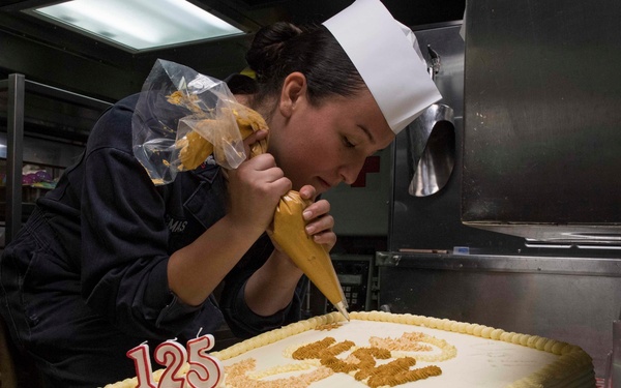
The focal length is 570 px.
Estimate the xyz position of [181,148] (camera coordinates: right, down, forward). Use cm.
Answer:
(-26, -9, 114)

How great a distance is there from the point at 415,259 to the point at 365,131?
1626mm

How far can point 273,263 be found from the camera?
62.1 inches

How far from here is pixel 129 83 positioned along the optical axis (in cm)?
467

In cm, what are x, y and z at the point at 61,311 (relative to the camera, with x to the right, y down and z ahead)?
(-55, 26, 127)

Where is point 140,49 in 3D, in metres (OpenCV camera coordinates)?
(-1.16, -0.99, 3.90)

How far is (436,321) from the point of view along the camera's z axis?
1.71 m

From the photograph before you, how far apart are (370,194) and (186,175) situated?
3.77 meters

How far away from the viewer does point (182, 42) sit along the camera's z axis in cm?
366

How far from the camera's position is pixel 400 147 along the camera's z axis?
10.6 feet

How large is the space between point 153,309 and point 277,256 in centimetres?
48

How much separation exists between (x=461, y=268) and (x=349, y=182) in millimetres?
1522

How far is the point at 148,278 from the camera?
3.78ft

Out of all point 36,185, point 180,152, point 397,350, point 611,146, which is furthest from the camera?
point 36,185

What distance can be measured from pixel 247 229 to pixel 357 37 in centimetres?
54

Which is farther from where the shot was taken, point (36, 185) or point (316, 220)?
point (36, 185)

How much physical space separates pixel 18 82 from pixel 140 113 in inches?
62.2

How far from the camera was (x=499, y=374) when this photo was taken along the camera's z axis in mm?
1206

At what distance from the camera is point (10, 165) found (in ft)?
8.16

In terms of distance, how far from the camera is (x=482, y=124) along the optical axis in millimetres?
714

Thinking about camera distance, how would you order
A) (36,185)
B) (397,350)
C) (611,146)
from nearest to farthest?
(611,146) < (397,350) < (36,185)

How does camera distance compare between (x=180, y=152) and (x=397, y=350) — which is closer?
(x=180, y=152)
